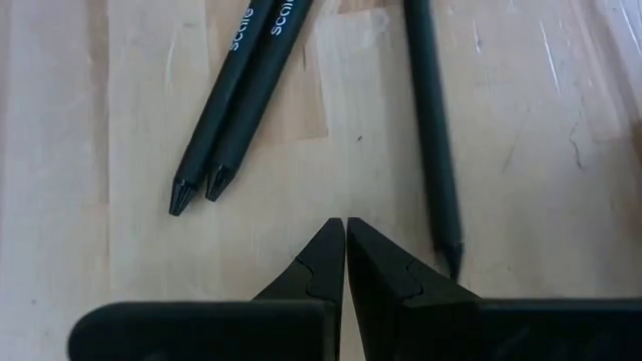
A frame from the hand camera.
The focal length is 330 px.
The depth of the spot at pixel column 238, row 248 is one hundred sixteen millimetres.
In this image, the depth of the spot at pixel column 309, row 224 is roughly one hundred fourteen millimetres.
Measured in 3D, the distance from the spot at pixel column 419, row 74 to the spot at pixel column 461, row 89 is sixteen millimetres.
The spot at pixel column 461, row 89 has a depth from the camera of one hundred sixteen millimetres.
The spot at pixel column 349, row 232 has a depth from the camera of ninety-two millimetres.
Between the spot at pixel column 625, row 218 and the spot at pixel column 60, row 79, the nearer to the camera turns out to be the spot at pixel column 625, row 218.
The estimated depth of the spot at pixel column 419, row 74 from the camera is one hundred eighteen millimetres.
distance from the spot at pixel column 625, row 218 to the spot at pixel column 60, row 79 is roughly two hundred seventeen millimetres
